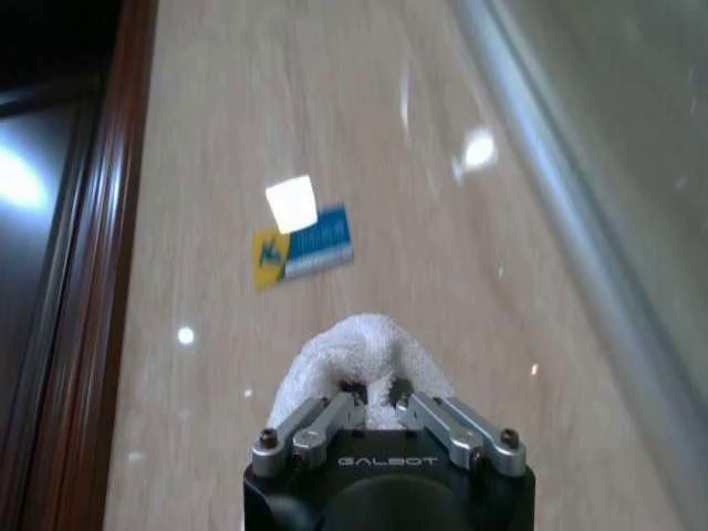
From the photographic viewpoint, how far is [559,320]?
13.74 inches

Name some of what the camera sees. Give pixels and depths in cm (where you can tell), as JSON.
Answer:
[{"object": "small sticker", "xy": [305, 246]}, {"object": "towel", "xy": [366, 343], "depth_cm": 19.7}]

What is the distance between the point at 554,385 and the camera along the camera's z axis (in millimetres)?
328

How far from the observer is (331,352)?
0.196 m

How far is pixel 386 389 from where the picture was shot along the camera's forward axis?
18.8cm

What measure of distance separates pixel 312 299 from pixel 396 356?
190 mm

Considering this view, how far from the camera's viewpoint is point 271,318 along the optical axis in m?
0.370

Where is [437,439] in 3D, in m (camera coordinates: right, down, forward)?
(0.032, 0.050, 0.141)

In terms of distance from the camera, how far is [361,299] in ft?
1.223

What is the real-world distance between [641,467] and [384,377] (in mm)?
263

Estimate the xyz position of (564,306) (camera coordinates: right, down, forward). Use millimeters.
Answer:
(205, 28, 353)

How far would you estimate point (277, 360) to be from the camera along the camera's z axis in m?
0.356

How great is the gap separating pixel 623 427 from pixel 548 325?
0.087 meters

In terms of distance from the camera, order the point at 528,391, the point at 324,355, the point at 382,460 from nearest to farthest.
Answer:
the point at 382,460 → the point at 324,355 → the point at 528,391

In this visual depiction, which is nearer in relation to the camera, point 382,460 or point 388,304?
point 382,460

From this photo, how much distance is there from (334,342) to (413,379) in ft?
0.151

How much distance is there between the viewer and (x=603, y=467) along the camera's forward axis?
301 mm
